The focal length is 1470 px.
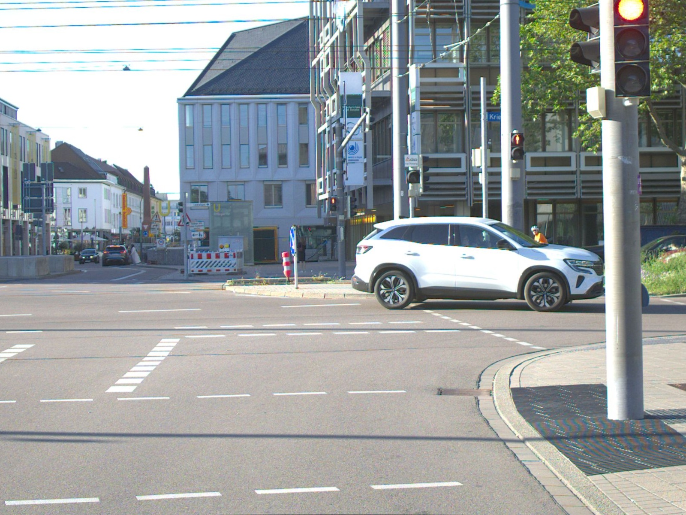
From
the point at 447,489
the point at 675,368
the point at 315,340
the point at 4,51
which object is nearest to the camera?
the point at 447,489

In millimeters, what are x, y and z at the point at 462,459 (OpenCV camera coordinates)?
(800, 1342, 9832)

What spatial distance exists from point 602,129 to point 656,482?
216 ft

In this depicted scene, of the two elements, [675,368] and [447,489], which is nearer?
[447,489]

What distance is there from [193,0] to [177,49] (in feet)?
3.89

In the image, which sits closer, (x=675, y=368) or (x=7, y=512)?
(x=7, y=512)

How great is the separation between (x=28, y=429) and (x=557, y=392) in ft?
16.3

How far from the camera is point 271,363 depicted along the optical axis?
54.0ft

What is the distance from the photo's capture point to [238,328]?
2221 cm

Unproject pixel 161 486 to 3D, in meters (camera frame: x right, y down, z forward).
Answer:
(-1.08, 1.35, 8.72)

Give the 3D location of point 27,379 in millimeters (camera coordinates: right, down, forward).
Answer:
(-3229, 1240, 15005)

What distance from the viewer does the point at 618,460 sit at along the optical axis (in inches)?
374

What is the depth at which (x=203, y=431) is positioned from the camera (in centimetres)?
1109

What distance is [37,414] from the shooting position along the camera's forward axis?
12.0 metres

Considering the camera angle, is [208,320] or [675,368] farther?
[208,320]

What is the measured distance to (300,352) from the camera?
1821cm

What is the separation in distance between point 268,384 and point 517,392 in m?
2.43

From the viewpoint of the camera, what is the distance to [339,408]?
1253 centimetres

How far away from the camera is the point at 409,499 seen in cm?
827

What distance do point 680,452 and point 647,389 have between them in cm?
397

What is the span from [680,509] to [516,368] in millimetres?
7698

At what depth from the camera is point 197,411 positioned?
1227cm

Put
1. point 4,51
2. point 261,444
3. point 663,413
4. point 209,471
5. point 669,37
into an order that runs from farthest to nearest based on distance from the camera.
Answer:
point 669,37 → point 4,51 → point 663,413 → point 261,444 → point 209,471
